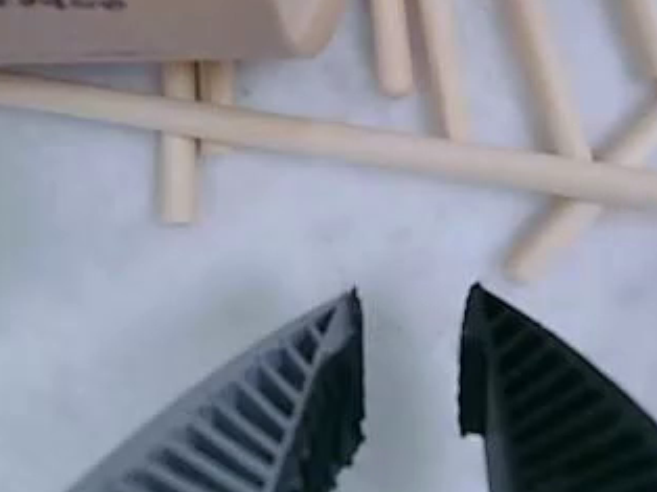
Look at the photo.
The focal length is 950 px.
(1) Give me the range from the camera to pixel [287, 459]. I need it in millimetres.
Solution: 107
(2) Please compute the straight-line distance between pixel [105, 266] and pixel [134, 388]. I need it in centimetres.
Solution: 2.4
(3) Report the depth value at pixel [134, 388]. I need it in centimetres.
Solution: 18.9
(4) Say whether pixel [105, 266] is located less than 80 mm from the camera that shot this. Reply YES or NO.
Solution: NO
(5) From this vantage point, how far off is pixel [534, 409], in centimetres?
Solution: 11.4
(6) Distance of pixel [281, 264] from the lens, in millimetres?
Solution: 183
